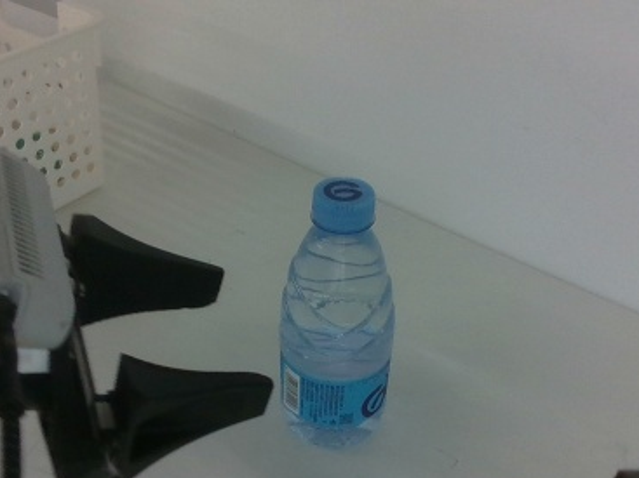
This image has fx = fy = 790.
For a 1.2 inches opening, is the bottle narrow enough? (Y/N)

N

